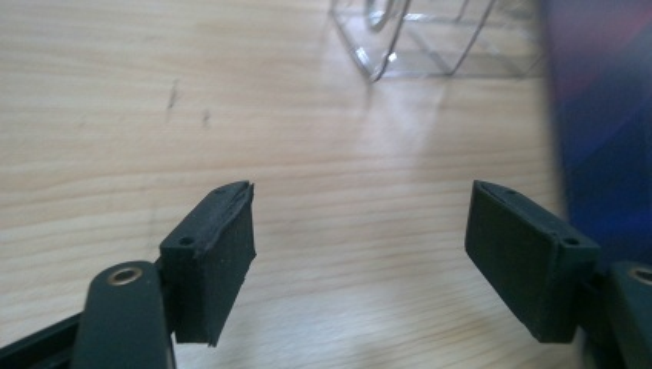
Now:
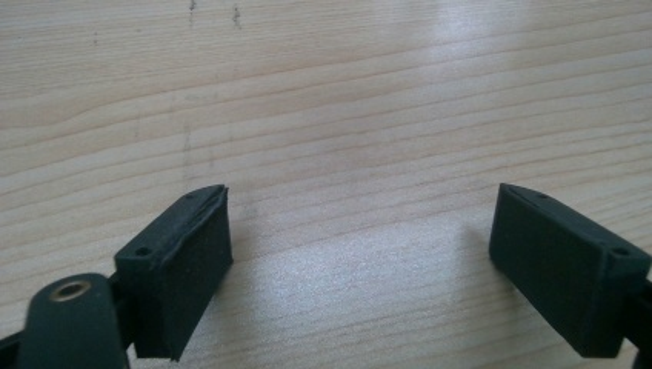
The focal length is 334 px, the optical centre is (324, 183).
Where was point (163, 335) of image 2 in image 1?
on the gripper
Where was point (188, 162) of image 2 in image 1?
[152, 233]
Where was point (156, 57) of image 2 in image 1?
[134, 143]
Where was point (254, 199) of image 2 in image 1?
hidden
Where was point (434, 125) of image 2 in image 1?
[349, 219]
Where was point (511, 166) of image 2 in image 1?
[401, 254]
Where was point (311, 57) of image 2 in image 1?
[262, 158]
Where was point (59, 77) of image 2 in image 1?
[44, 150]
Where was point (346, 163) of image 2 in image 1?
[280, 244]
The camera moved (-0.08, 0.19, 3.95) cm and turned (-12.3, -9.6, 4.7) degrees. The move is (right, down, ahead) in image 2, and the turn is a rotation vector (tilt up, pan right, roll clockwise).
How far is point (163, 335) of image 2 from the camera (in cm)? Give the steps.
Same point in image 1: it moves with the camera, so can't triangulate
Depth by eye ≈ 6.1 cm
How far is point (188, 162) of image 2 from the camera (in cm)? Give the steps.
Same point in image 1: (152, 233)
Lens distortion: small
Corrected for the turn = (152, 233) rotated by (12.3, 9.6, -4.7) degrees = (221, 171)
Parallax in x = 221 - 188 = 33 px
Pixels from centre = 221 - 324 = -103 px
Depth = (focal length * move right - pixels from centre * move ahead) / parallax = (334 * (-0.08) - (-103) * 3.95) / 33 = (-26.72 - (-406.85)) / 33 = 380.13 / 33 = 11.5 cm
